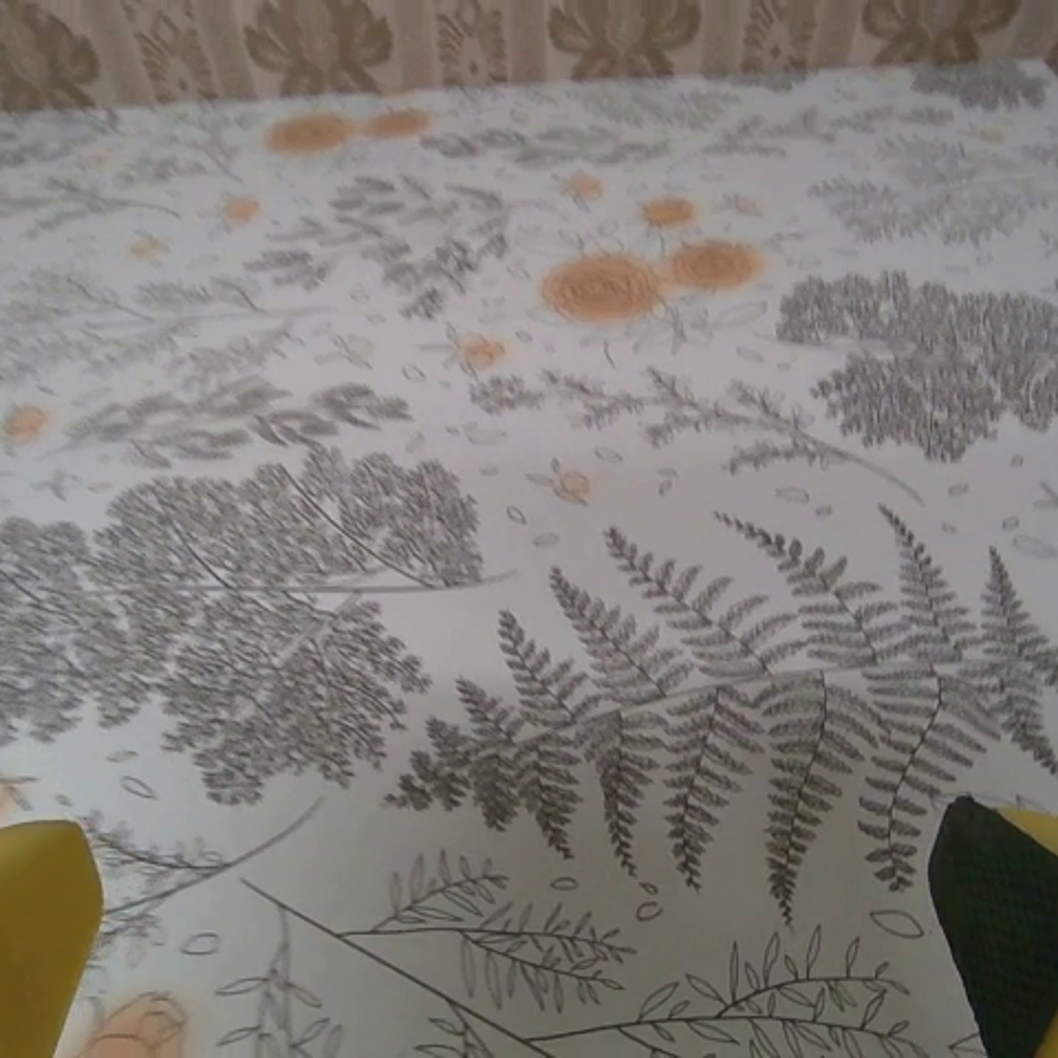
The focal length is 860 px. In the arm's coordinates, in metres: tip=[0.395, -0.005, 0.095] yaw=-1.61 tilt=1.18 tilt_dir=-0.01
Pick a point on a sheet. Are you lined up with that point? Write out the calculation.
Sheet: at (510, 534)
Where the gripper would land if lowered straight down: (549, 1034)
Offset right in the picture ≈ -0.007 m
Offset up in the picture ≈ 0.117 m
Picture right, in the arm's axes = (cos(yaw), sin(yaw)) = (cos(-1.61), sin(-1.61)) = (-0.039, -0.999)
Picture up, in the arm's axes = (-sin(yaw), cos(yaw)) = (0.999, -0.039)
Move = offset right × picture right + offset up × picture up = -0.007 × (-0.039, -0.999) + 0.117 × (0.999, -0.039) = (0.117, 0.002) m
Goal = tip + move = (0.395, -0.005) + (0.117, 0.002) = (0.512, -0.003) m
Distance to move = √(0.117² + 0.002²) = 0.117 m
Lined up (within 0.02 m)? 0.117 ≥ 0.02, so no
